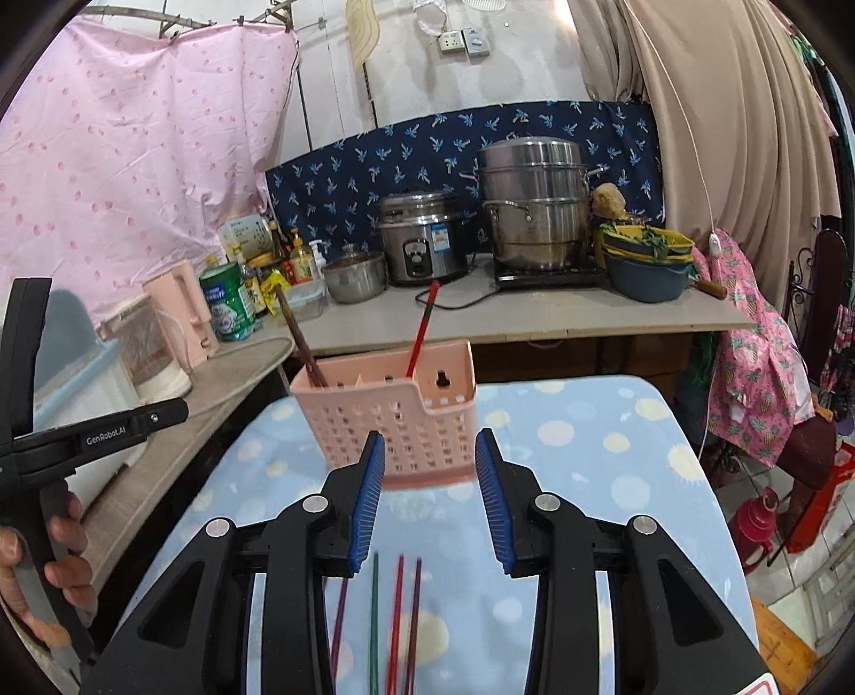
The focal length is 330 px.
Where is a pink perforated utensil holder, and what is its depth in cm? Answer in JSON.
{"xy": [426, 416], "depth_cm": 31.6}
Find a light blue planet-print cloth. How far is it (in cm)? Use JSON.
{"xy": [604, 442], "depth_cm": 36.0}
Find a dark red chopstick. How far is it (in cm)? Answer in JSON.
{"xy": [417, 585], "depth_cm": 25.4}
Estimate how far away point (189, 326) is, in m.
0.625
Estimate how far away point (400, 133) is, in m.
0.927
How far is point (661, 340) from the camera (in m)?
0.655
